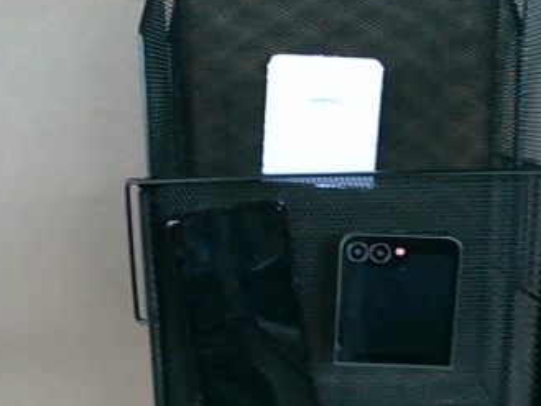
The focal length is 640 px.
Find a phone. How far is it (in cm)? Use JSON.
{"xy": [398, 278], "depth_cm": 37.8}
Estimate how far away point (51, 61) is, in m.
0.496
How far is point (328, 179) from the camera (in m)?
0.366
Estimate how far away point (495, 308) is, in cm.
48.2
